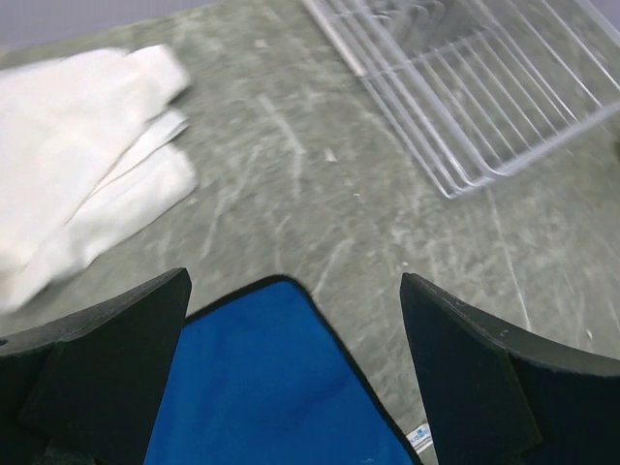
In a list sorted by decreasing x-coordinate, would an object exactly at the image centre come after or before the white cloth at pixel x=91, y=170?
before
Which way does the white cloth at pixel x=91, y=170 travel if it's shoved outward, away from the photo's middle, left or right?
left
